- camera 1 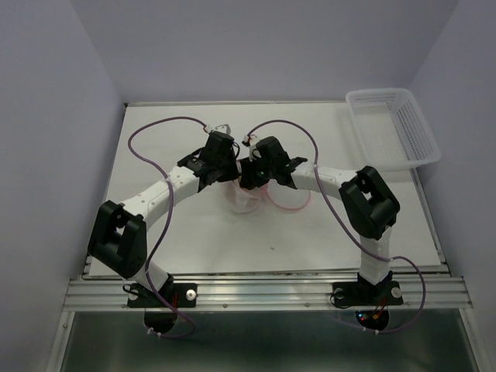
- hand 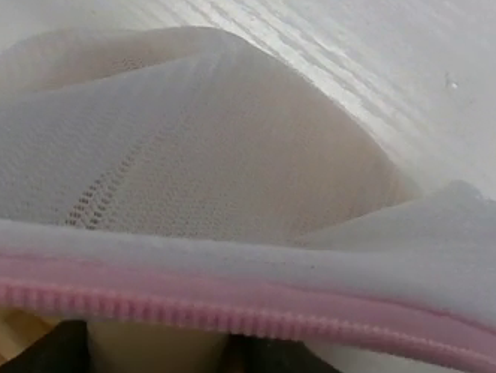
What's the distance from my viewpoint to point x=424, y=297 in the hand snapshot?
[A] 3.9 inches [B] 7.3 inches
[A]
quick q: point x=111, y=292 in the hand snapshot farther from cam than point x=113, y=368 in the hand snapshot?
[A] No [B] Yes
[A]
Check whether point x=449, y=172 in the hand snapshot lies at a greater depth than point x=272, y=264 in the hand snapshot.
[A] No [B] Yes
[B]
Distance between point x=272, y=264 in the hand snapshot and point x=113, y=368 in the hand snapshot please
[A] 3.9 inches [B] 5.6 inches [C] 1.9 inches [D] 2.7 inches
[C]
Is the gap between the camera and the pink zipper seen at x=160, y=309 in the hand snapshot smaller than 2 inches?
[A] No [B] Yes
[A]
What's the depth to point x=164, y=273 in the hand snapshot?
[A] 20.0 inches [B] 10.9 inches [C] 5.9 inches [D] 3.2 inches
[D]
